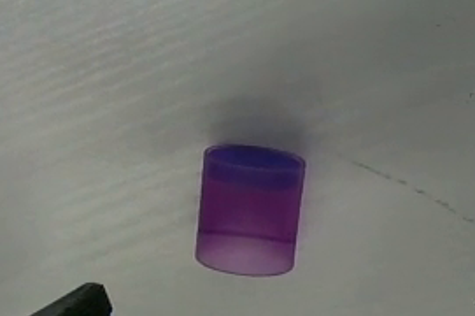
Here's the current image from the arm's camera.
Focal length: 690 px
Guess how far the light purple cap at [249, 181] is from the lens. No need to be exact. approximately 17 cm
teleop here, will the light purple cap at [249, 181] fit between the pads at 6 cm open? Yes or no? yes
